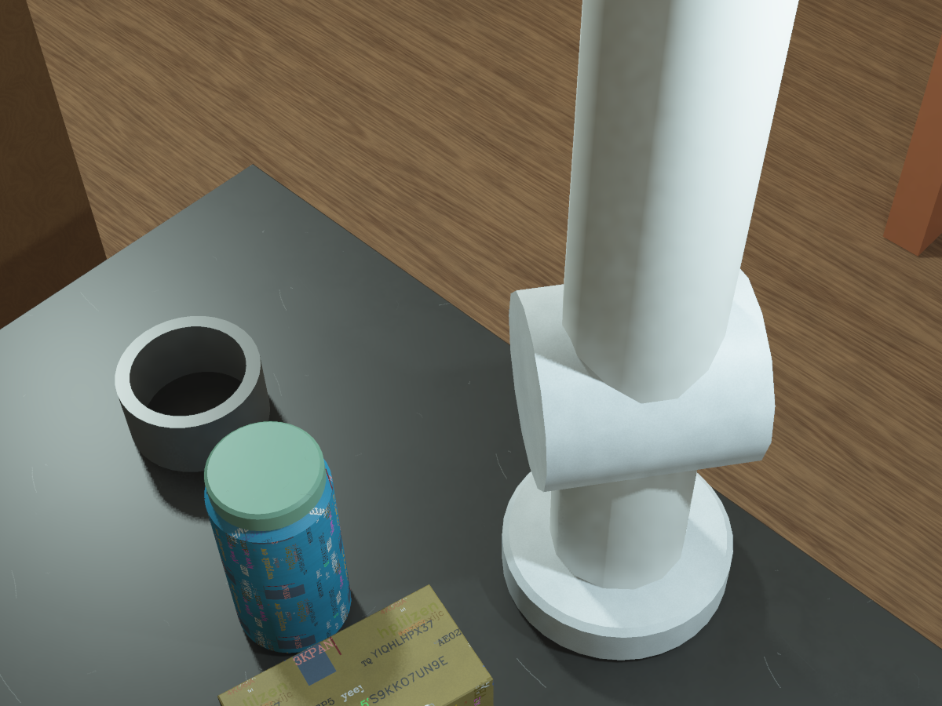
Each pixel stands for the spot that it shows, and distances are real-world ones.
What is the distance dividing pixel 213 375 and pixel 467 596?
25.0 cm

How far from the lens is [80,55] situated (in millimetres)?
2719

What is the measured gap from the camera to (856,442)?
82.32 inches

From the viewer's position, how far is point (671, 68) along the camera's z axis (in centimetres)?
51.5

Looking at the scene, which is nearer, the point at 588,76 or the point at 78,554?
the point at 588,76

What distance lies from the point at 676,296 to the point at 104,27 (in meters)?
2.39

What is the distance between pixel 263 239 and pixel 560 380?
44.4cm

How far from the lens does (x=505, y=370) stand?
0.97m

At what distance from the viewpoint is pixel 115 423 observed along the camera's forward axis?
0.95 metres

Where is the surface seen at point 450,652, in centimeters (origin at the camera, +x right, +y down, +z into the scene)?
(-1.1, 16.1, 75.6)

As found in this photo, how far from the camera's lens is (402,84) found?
2.65 meters

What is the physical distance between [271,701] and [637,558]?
0.22 meters

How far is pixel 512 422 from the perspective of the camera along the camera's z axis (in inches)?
37.19

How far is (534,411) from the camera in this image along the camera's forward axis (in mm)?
707

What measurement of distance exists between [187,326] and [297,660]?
27.9 centimetres

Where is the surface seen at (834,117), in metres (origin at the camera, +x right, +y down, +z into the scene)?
(0.662, -0.430, 2.562)

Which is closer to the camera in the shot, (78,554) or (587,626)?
(587,626)

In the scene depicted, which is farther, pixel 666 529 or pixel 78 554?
pixel 78 554

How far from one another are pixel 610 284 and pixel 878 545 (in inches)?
58.16

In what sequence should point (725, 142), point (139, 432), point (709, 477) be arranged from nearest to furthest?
1. point (725, 142)
2. point (139, 432)
3. point (709, 477)

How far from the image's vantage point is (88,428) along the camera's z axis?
3.110 ft

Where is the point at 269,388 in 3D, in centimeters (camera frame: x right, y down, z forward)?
(-13.9, 2.5, 96.7)

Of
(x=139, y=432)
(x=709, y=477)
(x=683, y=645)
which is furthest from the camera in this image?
(x=709, y=477)
